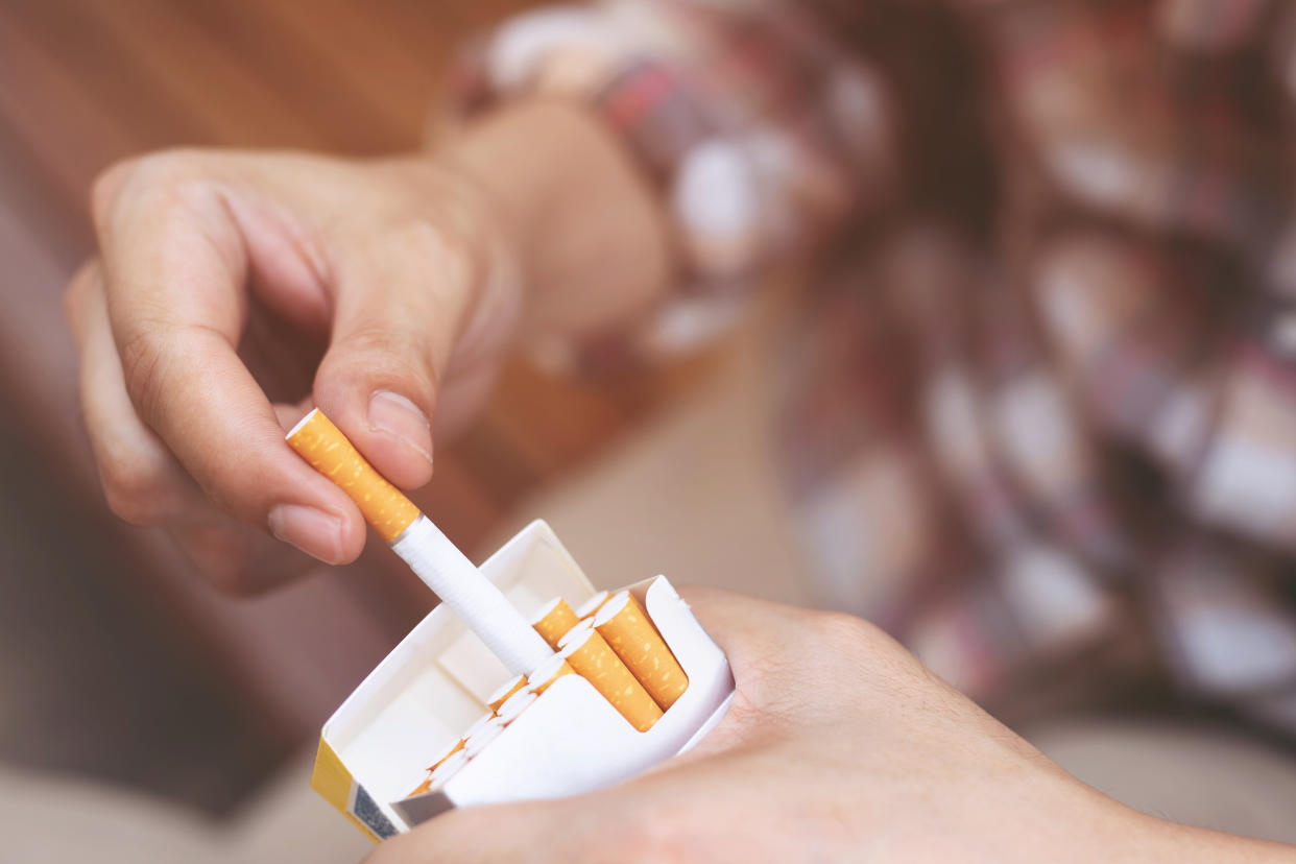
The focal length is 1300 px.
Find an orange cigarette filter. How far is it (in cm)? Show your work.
Pixel: (353, 474)
Opposite edges: (300, 423), (407, 527)
Size in pixels = √((407 − 300)² + (527 − 423)²) = 149 px
Actual size ≈ 2.6 cm
Depth = focal length × actual size / size in pixels = 1300 × 2.6 / 149 = 22.7 cm
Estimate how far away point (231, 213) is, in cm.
28.4
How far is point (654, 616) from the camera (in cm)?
22.4
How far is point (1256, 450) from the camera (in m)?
0.337
